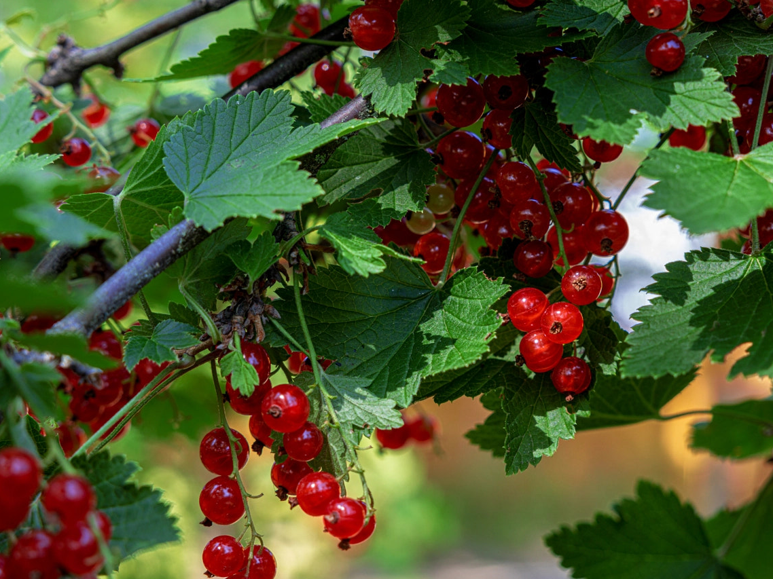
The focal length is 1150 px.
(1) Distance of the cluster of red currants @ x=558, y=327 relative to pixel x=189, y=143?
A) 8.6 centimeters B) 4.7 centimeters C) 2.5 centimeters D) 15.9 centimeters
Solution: A) 8.6 centimeters
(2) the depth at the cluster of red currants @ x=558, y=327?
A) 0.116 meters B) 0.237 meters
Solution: B) 0.237 meters
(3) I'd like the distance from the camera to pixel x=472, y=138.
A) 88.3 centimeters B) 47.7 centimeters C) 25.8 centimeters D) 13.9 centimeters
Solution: C) 25.8 centimeters
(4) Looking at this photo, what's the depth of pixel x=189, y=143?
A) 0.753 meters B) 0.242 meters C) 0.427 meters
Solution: B) 0.242 meters
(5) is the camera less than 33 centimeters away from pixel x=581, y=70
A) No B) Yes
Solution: B) Yes
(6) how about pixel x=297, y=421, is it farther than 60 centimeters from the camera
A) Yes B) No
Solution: B) No
